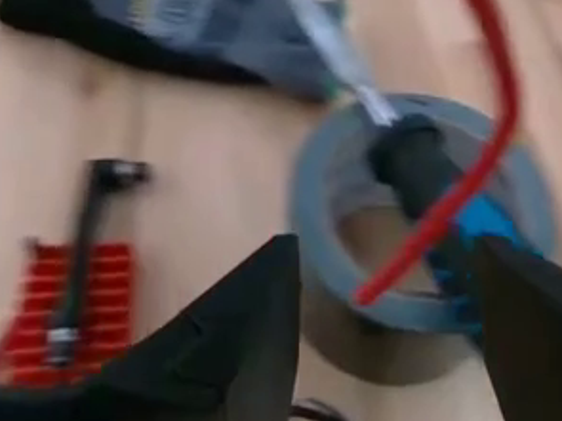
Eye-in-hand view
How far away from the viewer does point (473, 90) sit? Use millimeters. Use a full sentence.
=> Point (473, 90) is at a depth of 358mm.
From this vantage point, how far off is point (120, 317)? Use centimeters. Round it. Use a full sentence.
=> The estimated depth of point (120, 317) from the camera is 27cm.
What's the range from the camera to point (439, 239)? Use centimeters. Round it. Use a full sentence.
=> Point (439, 239) has a depth from the camera of 20cm.
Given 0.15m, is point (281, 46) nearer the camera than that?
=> No.
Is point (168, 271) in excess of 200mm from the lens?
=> Yes.
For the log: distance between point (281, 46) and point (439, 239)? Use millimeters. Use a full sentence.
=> The distance from point (281, 46) to point (439, 239) is 185mm.
